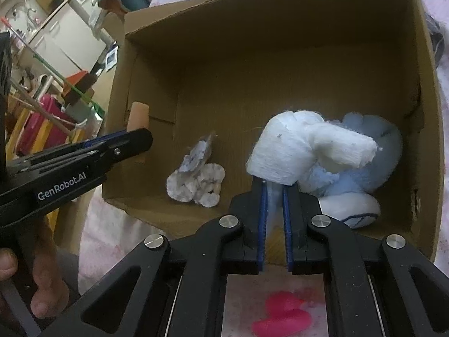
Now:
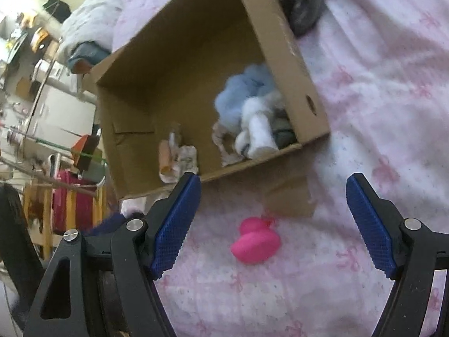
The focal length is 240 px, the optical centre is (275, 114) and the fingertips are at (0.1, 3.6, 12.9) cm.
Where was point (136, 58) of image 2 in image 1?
[190, 30]
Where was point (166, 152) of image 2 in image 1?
[189, 165]
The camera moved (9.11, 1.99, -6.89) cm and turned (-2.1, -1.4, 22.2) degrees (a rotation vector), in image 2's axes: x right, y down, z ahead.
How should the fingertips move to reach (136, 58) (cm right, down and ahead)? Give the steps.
Match in image 1: (190, 30)
Lens distortion: too large to triangulate
Depth ≈ 28.0 cm
Right of the camera ≈ -18.8 cm
Down from the camera ≈ -7.5 cm
From the fingertips = (right, down, depth) - fingertips = (-18.8, -7.5, 28.0) - (0.1, 3.6, 12.9) = (-18.9, -11.1, 15.1) cm
Between the fingers? no
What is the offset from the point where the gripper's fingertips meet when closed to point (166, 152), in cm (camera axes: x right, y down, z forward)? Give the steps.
Match in image 1: (189, 165)
Lens distortion: too large to triangulate
Depth ≈ 29.9 cm
Right of the camera ≈ -14.7 cm
Down from the camera ≈ 5.1 cm
From the fingertips = (right, down, depth) - fingertips = (-14.7, 5.1, 29.9) - (0.1, 3.6, 12.9) = (-14.8, 1.5, 17.0) cm
Between the fingers? no
